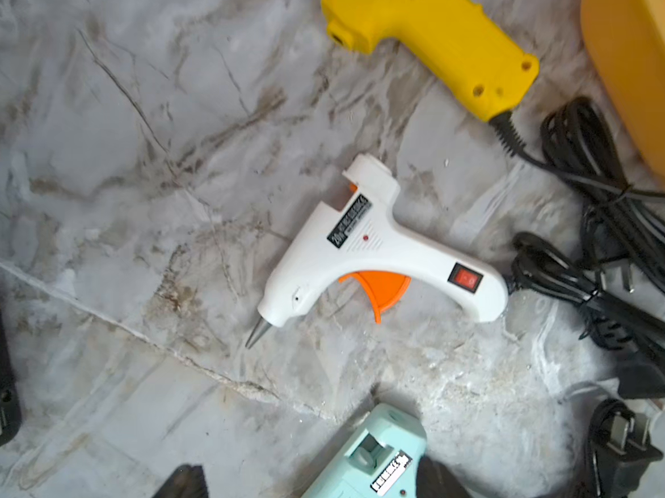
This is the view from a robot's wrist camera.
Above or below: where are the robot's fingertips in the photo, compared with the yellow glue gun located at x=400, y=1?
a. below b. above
a.
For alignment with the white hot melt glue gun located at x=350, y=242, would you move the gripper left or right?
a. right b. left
a.
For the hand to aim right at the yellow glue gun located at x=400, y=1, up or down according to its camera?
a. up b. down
a.
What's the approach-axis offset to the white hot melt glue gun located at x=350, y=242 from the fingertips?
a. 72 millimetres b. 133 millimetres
b.
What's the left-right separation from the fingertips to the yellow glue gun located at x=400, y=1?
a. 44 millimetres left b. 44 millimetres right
b.
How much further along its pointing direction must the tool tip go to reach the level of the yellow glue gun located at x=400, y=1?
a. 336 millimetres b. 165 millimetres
b.
